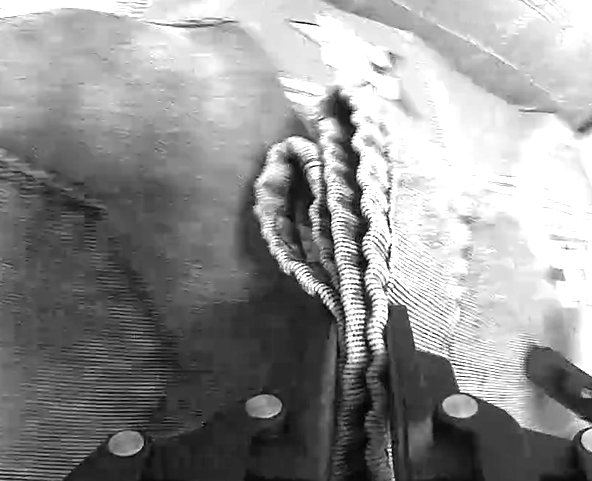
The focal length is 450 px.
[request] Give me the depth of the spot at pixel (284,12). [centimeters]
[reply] It's 27.5 cm away.
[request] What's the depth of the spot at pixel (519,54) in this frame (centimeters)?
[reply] 40.4 cm.
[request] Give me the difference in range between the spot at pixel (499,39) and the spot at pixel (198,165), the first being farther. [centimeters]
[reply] 23.2 cm behind.
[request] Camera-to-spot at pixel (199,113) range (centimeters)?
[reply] It's about 15.5 cm away.
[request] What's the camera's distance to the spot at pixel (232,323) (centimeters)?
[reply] Close to 14.1 cm.
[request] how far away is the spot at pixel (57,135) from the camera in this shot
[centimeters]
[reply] Depth: 12.8 cm.
